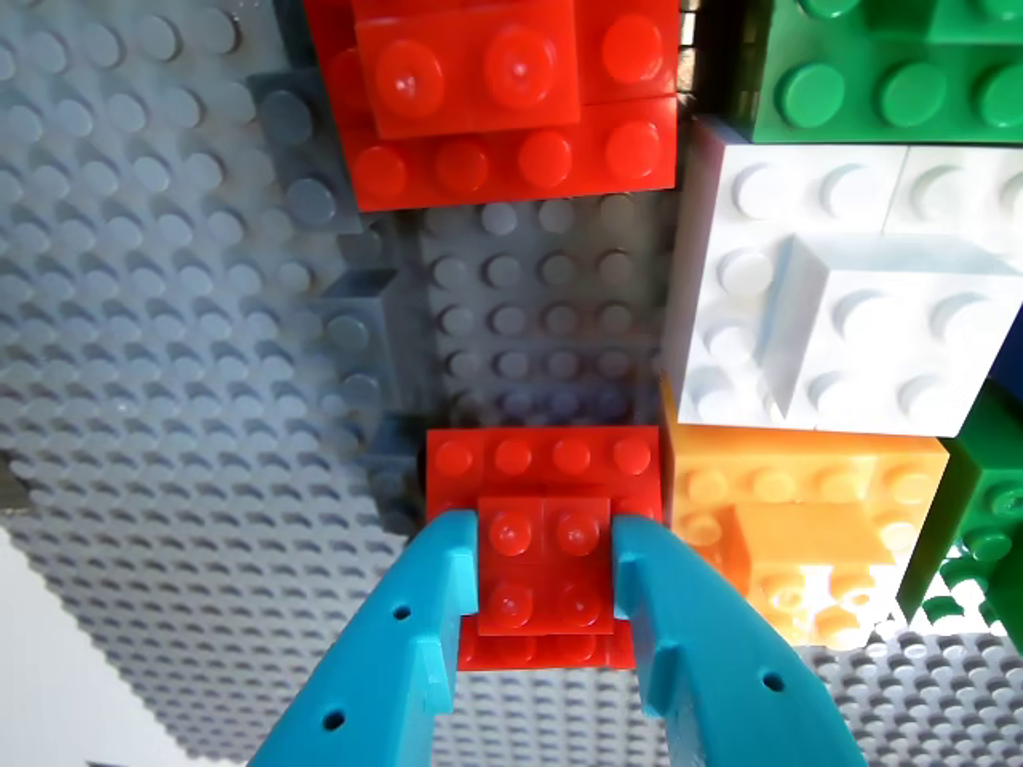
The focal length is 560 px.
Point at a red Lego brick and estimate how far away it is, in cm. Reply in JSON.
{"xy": [619, 151], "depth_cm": 4.8}
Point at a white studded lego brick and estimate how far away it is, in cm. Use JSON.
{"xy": [889, 326], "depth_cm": 4.5}
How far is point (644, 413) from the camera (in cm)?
8.8
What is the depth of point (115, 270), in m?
0.09
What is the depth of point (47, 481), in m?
0.11
